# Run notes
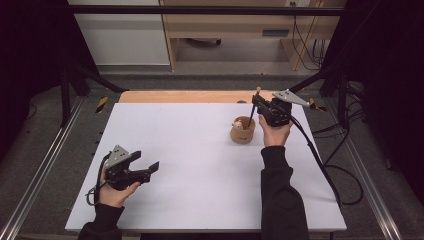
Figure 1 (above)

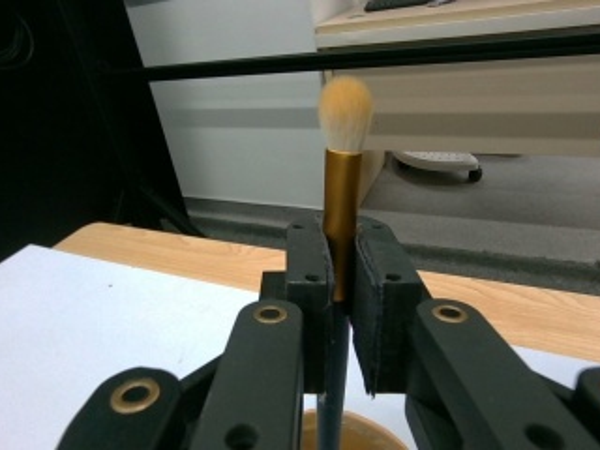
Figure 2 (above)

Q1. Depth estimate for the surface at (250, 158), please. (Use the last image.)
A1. 1.6 meters

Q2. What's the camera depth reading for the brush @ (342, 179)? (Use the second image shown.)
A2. 0.1 meters

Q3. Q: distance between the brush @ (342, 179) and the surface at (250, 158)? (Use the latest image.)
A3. 1.5 meters

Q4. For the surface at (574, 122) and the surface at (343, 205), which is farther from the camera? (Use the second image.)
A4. the surface at (574, 122)

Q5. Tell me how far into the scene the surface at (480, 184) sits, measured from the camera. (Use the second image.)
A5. 1.7 meters

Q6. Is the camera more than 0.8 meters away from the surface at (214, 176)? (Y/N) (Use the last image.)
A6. Y

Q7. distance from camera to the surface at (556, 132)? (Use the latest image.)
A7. 1.2 meters

